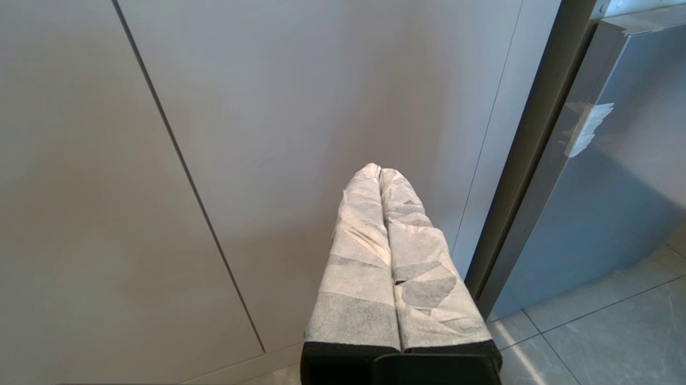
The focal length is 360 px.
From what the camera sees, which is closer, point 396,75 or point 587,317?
point 396,75

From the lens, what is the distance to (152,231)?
49.1cm

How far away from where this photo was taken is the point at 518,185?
0.714m

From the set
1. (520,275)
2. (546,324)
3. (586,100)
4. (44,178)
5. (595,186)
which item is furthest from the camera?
(546,324)

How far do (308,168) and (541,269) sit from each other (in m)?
0.668

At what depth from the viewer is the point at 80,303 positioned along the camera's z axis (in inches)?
20.86

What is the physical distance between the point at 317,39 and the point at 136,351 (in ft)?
2.083

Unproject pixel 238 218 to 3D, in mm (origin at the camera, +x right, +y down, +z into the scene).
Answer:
(-154, 38, 530)

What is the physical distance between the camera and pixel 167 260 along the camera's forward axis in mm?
535

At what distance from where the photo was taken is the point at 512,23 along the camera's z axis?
48.2 centimetres

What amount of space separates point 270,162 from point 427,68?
0.242 metres

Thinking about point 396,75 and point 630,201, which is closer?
point 396,75

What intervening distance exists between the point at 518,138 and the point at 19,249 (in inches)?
30.55

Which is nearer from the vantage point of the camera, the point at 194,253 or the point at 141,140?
the point at 141,140

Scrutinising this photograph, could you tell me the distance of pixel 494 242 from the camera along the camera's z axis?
83.8cm

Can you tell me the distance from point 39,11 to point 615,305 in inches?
53.11

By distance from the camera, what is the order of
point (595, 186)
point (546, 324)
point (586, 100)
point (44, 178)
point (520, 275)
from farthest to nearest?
1. point (546, 324)
2. point (520, 275)
3. point (595, 186)
4. point (586, 100)
5. point (44, 178)

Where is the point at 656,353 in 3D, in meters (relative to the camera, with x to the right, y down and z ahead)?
(0.823, 0.423, 0.930)

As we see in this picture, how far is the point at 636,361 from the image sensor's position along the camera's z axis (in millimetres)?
918

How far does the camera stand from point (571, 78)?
55.3cm

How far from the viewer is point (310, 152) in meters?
0.499

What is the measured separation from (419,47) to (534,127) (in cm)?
30.5

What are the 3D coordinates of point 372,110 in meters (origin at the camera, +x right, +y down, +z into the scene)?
(0.039, -0.110, 0.491)
